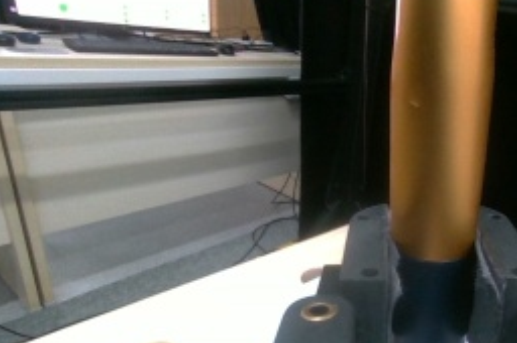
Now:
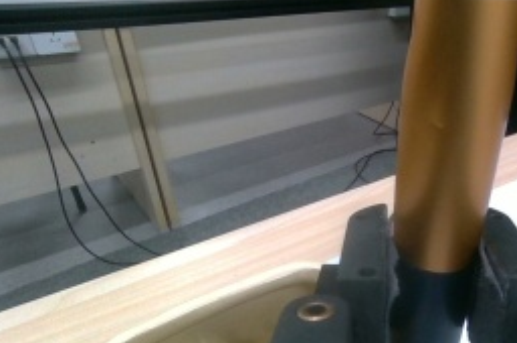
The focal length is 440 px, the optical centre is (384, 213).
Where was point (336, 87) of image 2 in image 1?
[233, 160]
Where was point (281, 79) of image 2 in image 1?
[176, 153]
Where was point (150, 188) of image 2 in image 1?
[22, 264]
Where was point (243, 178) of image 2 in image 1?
[132, 249]
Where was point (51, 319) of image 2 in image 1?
out of view
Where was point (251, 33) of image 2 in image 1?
[145, 110]
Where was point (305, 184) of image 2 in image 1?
[200, 254]
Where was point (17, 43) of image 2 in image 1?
out of view
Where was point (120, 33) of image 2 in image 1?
out of view
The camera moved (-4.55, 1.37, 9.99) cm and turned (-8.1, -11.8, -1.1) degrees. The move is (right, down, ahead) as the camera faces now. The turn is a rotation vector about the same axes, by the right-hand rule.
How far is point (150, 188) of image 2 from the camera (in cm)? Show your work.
In image 1: (22, 264)
Lens distortion: small
With the camera's turn undone = (22, 264) rotated by (8.1, 11.8, 1.1) degrees = (155, 194)
Disparity in y = 194 - 188 = 6 px, too small to triangulate
Estimated depth: about 129.2 cm
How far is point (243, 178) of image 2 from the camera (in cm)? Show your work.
In image 1: (132, 249)
Lens distortion: small
With the camera's turn undone = (132, 249) rotated by (8.1, 11.8, 1.1) degrees = (241, 182)
Disparity in y = 182 - 178 = 4 px, too small to triangulate
Estimated depth: about 170.0 cm
